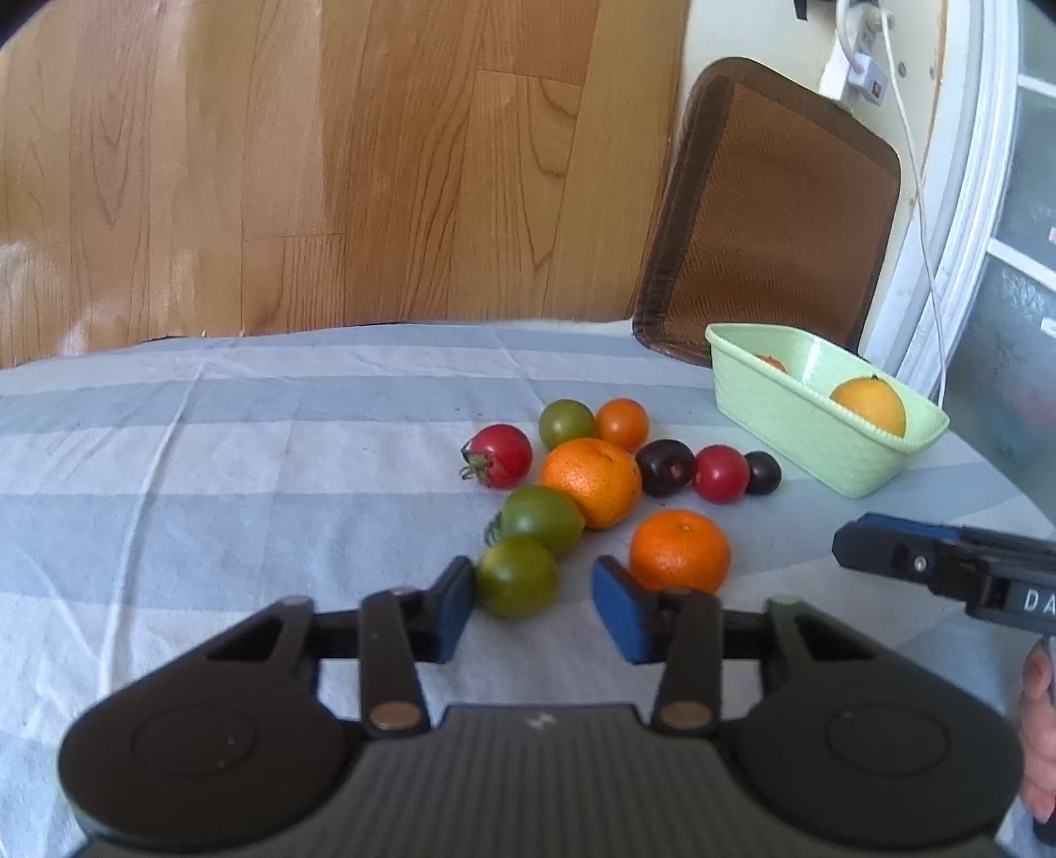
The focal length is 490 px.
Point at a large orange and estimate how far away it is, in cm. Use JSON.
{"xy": [599, 474], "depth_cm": 19.3}
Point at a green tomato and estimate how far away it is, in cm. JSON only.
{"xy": [515, 570], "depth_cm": 14.9}
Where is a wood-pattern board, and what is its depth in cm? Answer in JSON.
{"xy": [218, 168], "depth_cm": 27.3}
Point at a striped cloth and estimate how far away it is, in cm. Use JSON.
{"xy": [181, 484], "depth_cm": 17.9}
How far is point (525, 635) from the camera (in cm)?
15.7
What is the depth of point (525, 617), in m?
0.153
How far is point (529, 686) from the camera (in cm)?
14.0
